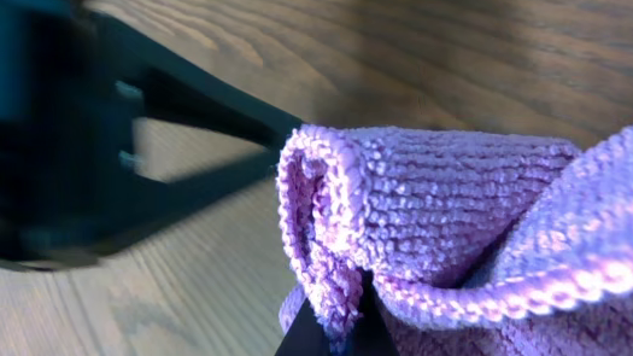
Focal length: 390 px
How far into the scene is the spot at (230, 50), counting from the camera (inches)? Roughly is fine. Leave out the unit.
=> 12
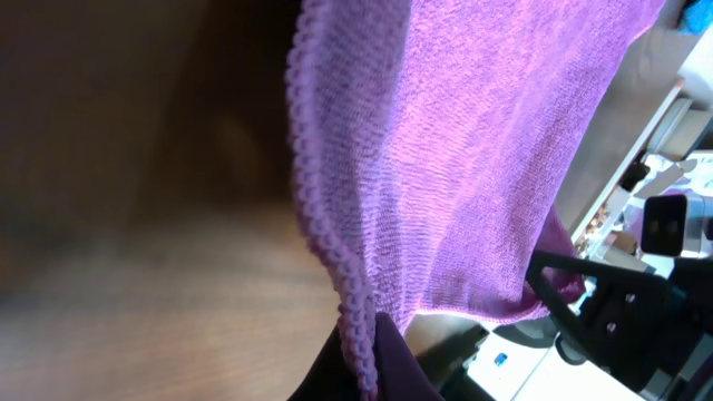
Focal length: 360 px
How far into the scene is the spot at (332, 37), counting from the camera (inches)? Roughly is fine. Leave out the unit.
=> 3
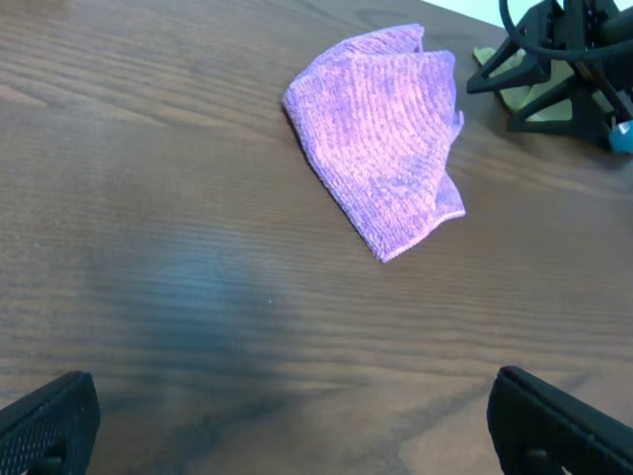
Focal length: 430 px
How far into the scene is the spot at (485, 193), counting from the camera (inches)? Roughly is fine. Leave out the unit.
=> 16
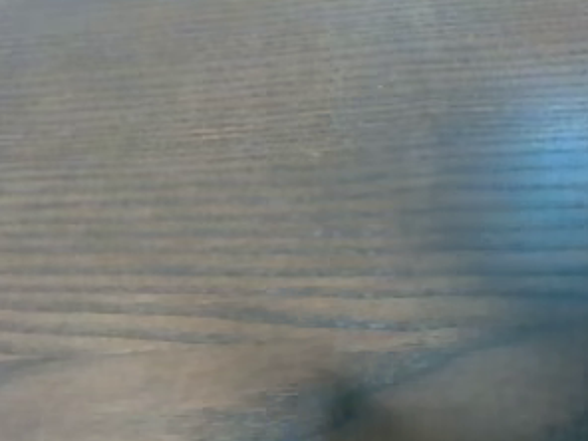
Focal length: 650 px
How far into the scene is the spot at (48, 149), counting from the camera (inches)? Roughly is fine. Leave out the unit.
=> 10
